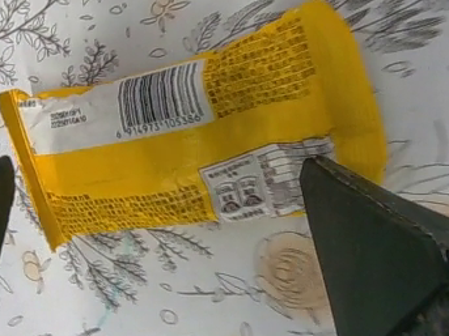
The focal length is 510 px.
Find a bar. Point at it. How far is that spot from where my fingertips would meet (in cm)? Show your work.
Where the fingertips would meet: at (158, 172), depth ≈ 14.9 cm
Bar: at (195, 135), depth ≈ 15.7 cm
Forward = object depth - fingertip depth = 15.7 - 14.9 = 0.8 cm
Right of the fingertips ≈ 1.1 cm
Down from the fingertips ≈ -1.0 cm
Total distance = sqrt(forward^2 + right^2 + down^2) = sqrt(0.8^2 + 1.1^2 + (-1.0)^2) = 1.7 cm
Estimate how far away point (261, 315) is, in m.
0.173
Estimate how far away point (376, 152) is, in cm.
14.0
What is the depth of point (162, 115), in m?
0.160
